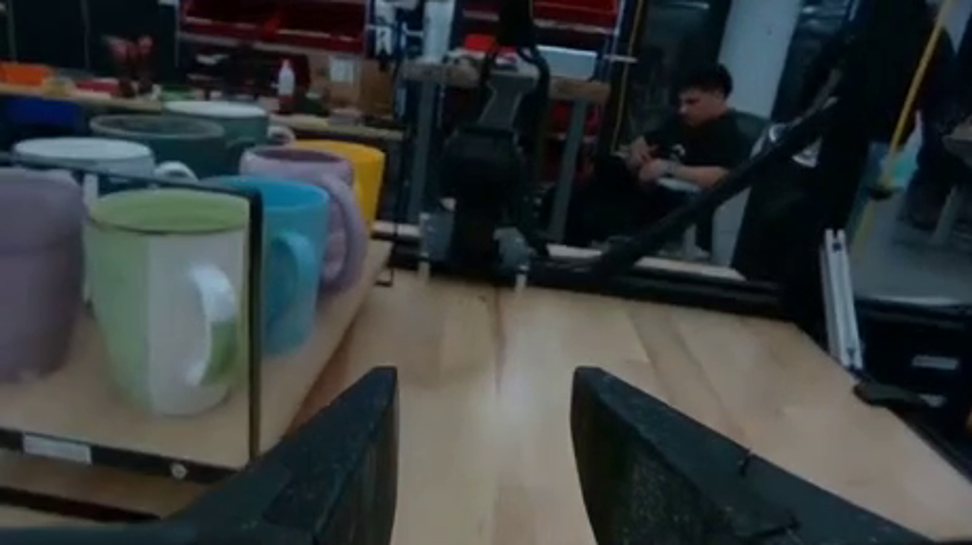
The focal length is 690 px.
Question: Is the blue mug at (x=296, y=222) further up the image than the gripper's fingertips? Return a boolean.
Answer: True.

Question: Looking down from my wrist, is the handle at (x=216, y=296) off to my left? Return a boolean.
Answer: true

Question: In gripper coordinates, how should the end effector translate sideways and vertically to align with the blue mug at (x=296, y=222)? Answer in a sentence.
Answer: The sideways and vertical offset from the gripper's axis to the blue mug at (x=296, y=222) is 9.2 centimetres left and 4.6 centimetres down.

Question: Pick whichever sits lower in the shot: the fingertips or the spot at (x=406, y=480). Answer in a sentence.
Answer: The spot at (x=406, y=480) is lower in the shot.

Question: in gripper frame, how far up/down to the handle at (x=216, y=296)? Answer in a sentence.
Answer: In the tool frame, the vertical correction needed to align with the handle at (x=216, y=296) is 5.5 centimetres down.

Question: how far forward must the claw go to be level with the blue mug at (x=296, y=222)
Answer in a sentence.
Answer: The forward offset of the blue mug at (x=296, y=222) from the gripper's fingertips along the gripper's axis is 29.2 centimetres.

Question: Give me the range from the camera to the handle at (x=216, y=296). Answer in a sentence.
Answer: The estimated depth of the handle at (x=216, y=296) from the camera is 31.1 centimetres.

